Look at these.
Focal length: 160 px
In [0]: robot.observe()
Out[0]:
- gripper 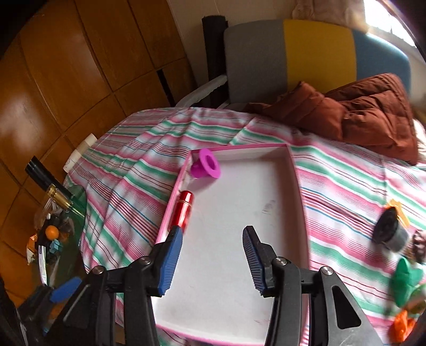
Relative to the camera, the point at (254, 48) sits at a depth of 24.9 inches.
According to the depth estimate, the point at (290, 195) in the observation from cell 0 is 8.8 inches from the camera.
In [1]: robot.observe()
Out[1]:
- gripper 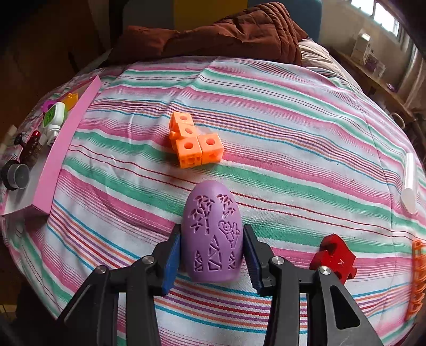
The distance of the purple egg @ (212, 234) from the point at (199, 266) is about 0.9 inches.
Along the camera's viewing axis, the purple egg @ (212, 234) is 3.8 inches out.
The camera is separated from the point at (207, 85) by 8.3 inches.
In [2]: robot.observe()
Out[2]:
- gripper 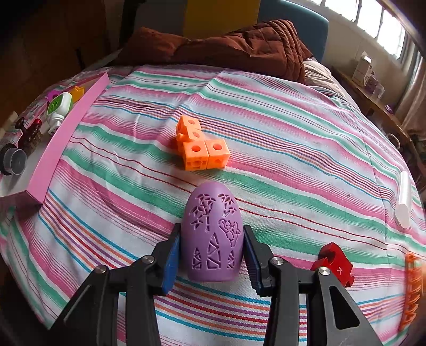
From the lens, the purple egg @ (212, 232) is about 3.8 inches away.
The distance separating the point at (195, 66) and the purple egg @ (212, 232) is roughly 14.0 inches.
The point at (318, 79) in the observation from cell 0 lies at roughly 21.7 inches from the camera.
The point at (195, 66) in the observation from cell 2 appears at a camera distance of 11.5 inches.
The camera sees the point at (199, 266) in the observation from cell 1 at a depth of 3.6 inches.
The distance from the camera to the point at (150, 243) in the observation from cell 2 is 4.4 inches.
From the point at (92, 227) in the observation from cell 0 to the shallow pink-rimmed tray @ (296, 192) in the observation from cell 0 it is 15.9 inches.
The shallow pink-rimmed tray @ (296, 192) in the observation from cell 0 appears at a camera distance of 8.2 inches.
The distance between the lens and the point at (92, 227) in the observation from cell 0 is 11.4 inches.
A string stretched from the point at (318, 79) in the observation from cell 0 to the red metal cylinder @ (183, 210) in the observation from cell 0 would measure 33.9 inches.
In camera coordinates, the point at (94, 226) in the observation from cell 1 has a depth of 4.7 inches.
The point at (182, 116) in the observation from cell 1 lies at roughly 6.1 inches from the camera.
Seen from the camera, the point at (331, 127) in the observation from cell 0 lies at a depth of 10.3 inches.
